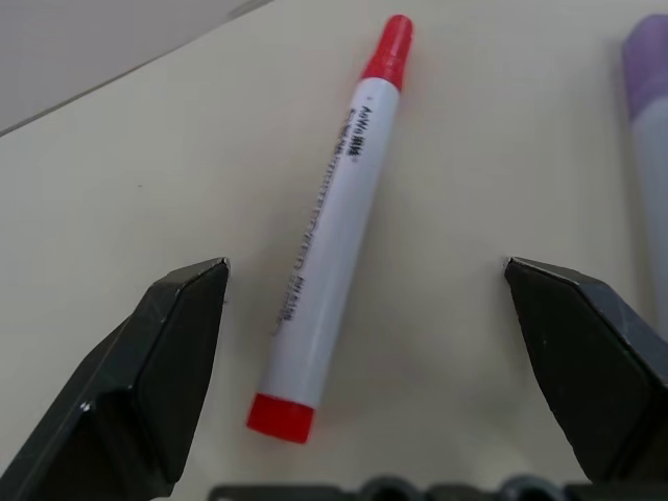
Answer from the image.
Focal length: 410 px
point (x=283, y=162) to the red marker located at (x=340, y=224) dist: 0.029 m
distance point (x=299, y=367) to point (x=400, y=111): 0.080 m
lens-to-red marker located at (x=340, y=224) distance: 0.097 m
